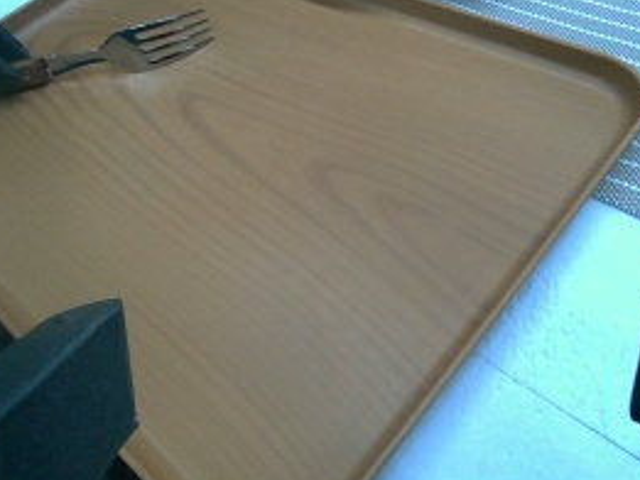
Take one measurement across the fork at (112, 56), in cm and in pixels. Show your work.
Physical span ~ 10.0 cm
Edge pixels: (51, 73), (209, 29)
Apparent span = sqrt((209 - 51)**2 + (73 - 29)**2) = 164 px
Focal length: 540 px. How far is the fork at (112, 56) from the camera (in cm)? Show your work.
Depth = focal length * physical span / apparent span = 540 * 10.0 / 164 = 32.9 cm
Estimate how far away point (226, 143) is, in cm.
27.0
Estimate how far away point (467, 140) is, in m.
0.246
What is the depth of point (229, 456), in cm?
18.5
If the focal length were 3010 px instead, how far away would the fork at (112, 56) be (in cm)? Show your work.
Depth = focal length * physical span / apparent span = 3010 * 10.0 / 164 = 183.5 cm
